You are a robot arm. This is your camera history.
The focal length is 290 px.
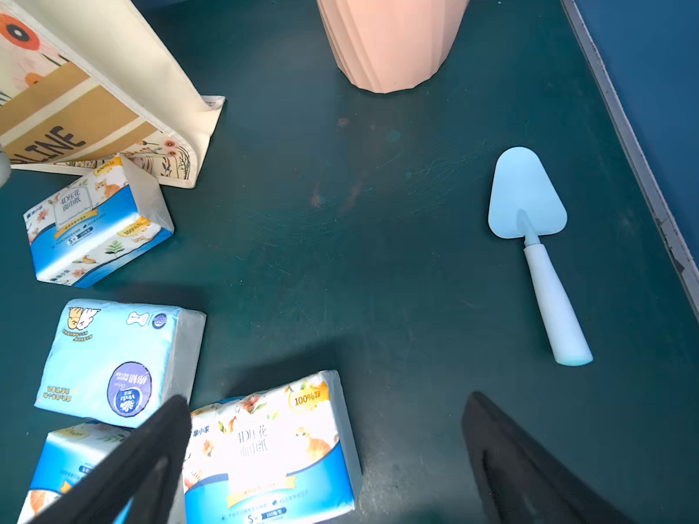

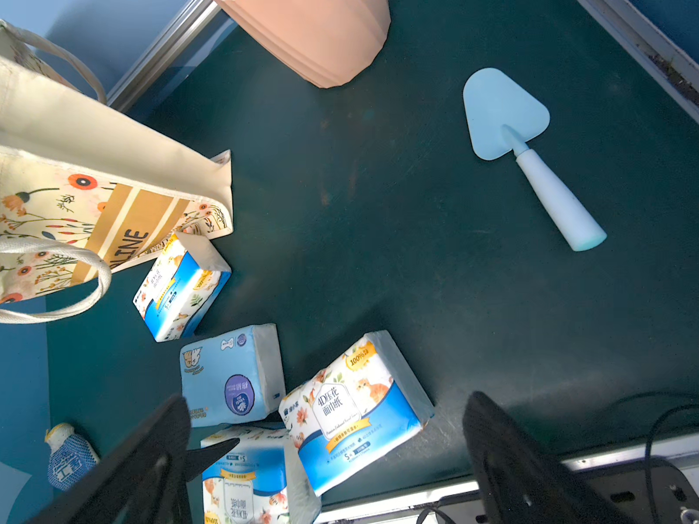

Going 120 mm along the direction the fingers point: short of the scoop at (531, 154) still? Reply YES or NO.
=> YES
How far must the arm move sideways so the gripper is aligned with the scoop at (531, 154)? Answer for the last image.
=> I'd say 209 mm right.
